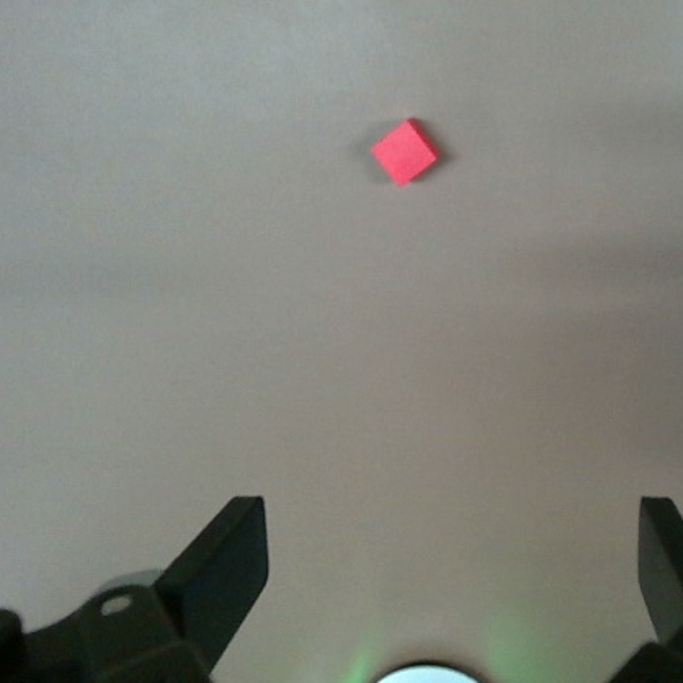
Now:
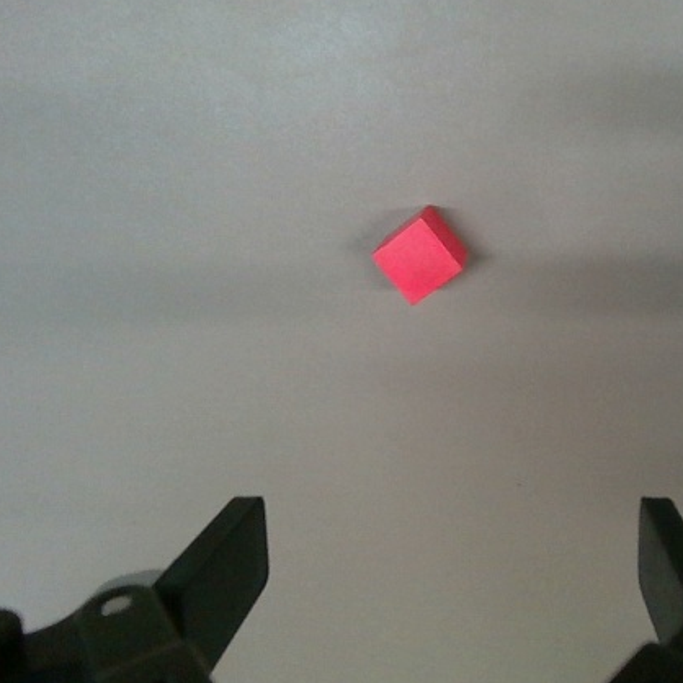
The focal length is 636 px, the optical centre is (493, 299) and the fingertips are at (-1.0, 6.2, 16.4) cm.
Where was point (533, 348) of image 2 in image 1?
[491, 228]
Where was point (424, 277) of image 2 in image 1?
[407, 164]
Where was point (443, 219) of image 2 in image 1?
[422, 127]
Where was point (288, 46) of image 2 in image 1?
out of view
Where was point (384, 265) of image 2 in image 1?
[376, 155]
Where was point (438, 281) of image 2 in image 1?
[418, 168]
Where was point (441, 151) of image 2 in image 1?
[420, 77]
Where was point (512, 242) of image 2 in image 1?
[475, 146]
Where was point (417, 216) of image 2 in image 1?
[401, 124]
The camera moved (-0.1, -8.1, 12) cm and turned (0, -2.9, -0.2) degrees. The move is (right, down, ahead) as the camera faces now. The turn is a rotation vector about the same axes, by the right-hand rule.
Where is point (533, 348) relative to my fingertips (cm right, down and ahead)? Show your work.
Match in image 1: (491, 228)
Lens distortion: small
Without the rotation = (491, 228) rotated by (0, 2.9, 0.2) degrees = (523, 228)
Shift in y = 228 - 348 = -120 px
Pixels from centre = 228 - 299 = -71 px
Depth = (focal length * move down - pixels from centre * move ahead) / shift = (636 * (-8.1) - (-71) * 12) / (-120) = (-5151.6 - (-852)) / (-120) = -4299.6 / (-120) = 35.8 cm
Right of the camera = (x - centre x) * depth / focal length = (533 - 493) * 35.8 / 636 = 2.3 cm
Down from the camera = (y - centre y) * depth / focal length = (348 - 299) * 35.8 / 636 = 2.8 cm
From the fingertips = (right, down, depth) - fingertips = (2.3, 2.8, 35.8) - (-1.0, 6.2, 16.4) = (3.3, -3.4, 19.4) cm
If I closed now, would that point be between the fingertips? no
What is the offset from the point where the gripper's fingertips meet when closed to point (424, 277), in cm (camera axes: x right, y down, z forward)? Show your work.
Match in image 1: (407, 164)
Lens distortion: small
Without the rotation = (407, 164) rotated by (0, 2.9, 0.2) degrees = (440, 165)
Shift in y = 165 - 277 = -112 px
Pixels from centre = 165 - 299 = -134 px
Depth = (focal length * move down - pixels from centre * move ahead) / shift = (636 * (-8.1) - (-134) * 12) / (-112) = (-5151.6 - (-1608)) / (-112) = -3543.6 / (-112) = 31.6 cm
Right of the camera = (x - centre x) * depth / focal length = (424 - 493) * 31.6 / 636 = -3.4 cm
Down from the camera = (y - centre y) * depth / focal length = (277 - 299) * 31.6 / 636 = -1.1 cm
From the fingertips = (right, down, depth) - fingertips = (-3.4, -1.1, 31.6) - (-1.0, 6.2, 16.4) = (-2.4, -7.3, 15.2) cm
If I closed now, would that point be between the fingertips? no
